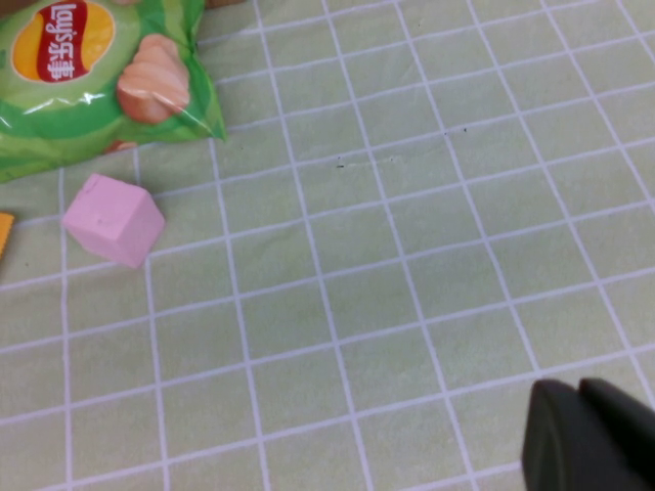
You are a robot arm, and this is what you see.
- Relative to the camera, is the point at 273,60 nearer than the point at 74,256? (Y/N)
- N
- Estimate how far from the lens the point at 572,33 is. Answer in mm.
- Approximately 429 millimetres
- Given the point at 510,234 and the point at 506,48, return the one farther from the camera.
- The point at 506,48
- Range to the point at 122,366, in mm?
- Approximately 340 millimetres
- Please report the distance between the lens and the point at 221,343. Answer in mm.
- Approximately 342 millimetres
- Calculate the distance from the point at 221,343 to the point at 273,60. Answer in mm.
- Approximately 207 millimetres
